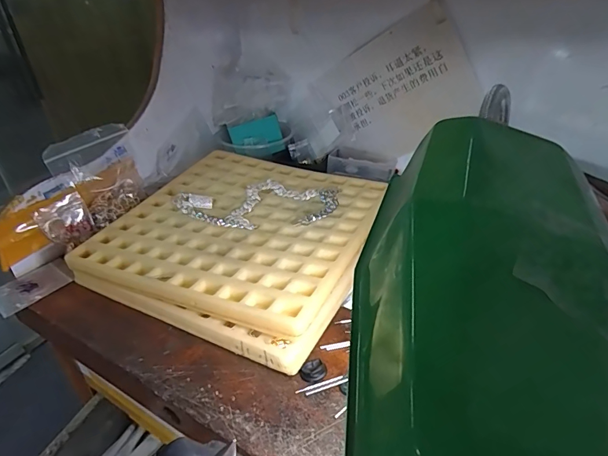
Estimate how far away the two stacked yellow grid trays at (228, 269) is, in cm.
42.1
